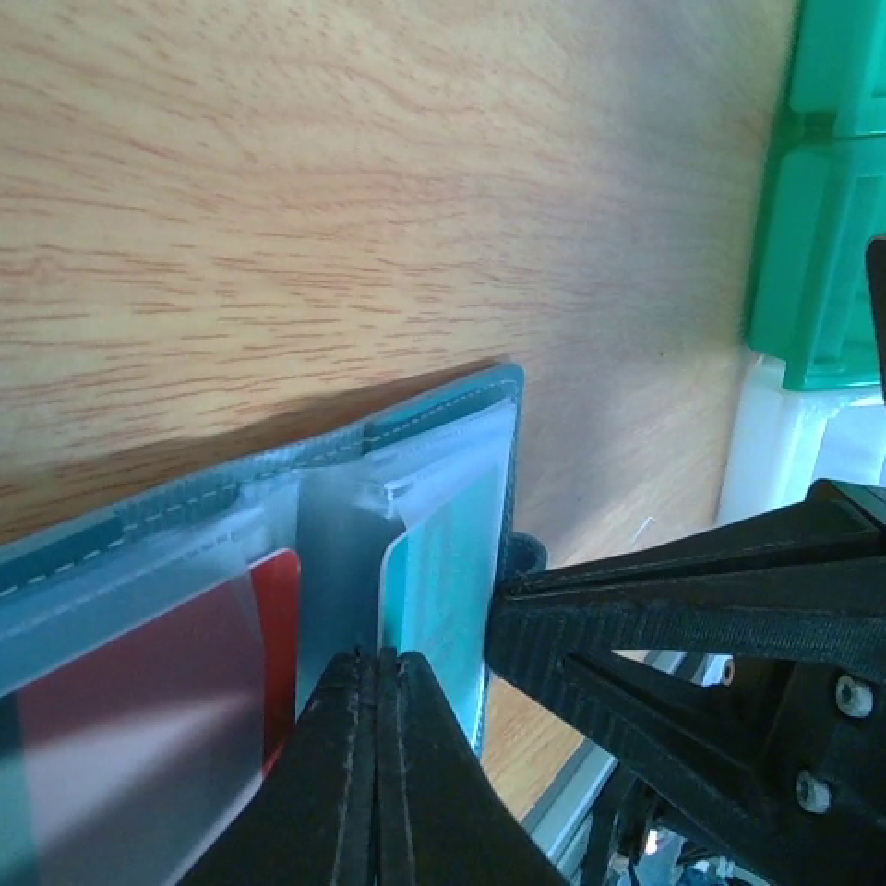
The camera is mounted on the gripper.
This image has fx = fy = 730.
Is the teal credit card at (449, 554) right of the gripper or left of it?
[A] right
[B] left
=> [A]
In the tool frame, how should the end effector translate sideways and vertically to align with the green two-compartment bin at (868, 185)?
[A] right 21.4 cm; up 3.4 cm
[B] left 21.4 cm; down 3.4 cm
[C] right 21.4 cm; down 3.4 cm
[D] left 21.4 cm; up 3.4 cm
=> [A]
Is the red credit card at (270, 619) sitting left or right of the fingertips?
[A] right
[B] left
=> [B]
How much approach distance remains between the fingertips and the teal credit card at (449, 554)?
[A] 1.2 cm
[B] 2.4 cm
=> [B]
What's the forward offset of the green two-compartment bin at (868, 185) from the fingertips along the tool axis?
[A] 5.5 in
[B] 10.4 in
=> [B]
